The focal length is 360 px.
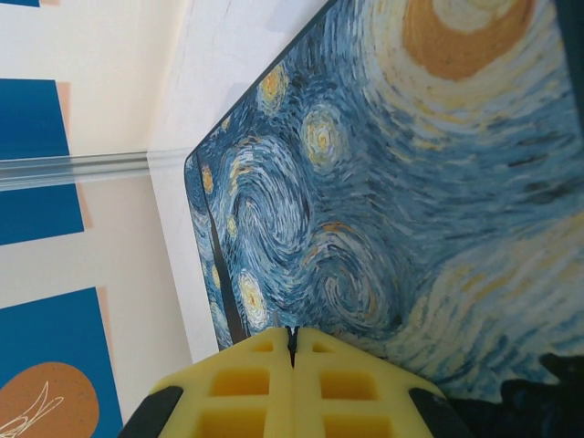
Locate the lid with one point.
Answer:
(411, 182)

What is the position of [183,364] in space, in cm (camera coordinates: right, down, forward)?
(-20.5, 28.1, 68.9)

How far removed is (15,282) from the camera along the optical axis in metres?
0.609

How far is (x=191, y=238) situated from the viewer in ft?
1.636

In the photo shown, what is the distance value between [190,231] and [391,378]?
0.456m

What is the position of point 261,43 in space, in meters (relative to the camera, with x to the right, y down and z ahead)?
(-0.020, -0.121, 0.246)

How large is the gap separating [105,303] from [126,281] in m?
0.052

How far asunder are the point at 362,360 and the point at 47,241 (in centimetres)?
72.8

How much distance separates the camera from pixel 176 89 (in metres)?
0.440

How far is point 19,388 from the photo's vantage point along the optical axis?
22.77 inches

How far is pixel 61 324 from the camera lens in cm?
62.3

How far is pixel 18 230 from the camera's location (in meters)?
0.628

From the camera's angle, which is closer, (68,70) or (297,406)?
(297,406)

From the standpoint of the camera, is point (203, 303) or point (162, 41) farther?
point (203, 303)

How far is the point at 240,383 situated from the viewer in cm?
7.3

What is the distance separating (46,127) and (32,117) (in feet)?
0.119

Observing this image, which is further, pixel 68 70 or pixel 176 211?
pixel 176 211

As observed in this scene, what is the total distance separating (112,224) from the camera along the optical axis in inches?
27.40
